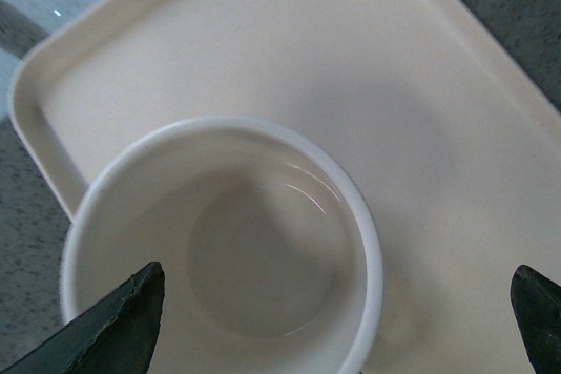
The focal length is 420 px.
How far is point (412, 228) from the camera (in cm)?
21.3
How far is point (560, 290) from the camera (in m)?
0.088
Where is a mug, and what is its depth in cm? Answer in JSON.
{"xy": [257, 227], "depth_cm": 21.6}
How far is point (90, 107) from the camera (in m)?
0.230
